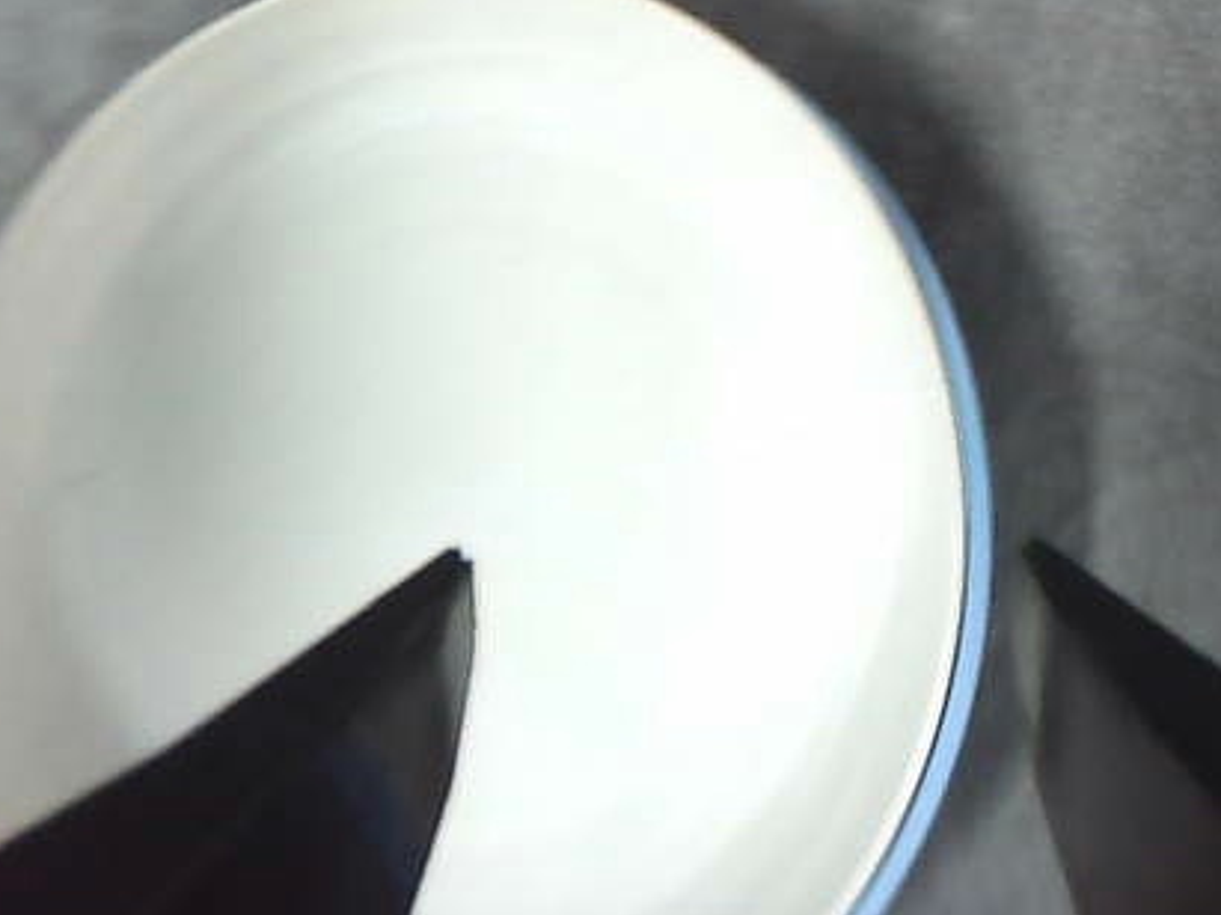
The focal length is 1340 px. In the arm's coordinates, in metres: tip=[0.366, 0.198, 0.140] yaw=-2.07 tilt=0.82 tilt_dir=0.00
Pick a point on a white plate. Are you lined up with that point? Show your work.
White plate: pixel (429, 479)
Going straight down, the gripper lands at: (995, 644)
Gap right in the image ≈ -0.116 m
Gap up in the image ≈ 0.033 m
Image right, in the arm's axes = (cos(yaw), sin(yaw)) = (cos(-2.07), sin(-2.07)) = (-0.479, -0.878)
Image up, in the arm's axes = (-sin(yaw), cos(yaw)) = (0.878, -0.479)
Move = gap right × image right + gap up × image up = -0.116 × (-0.479, -0.878) + 0.033 × (0.878, -0.479) = (0.085, 0.086) m
New position = tip + move = (0.366, 0.198) + (0.085, 0.086) = (0.451, 0.284) m
Length of the move = √(0.085² + 0.086²) = 0.121 m
Lined up (within 0.02 m)? 0.121 ≥ 0.02, so no
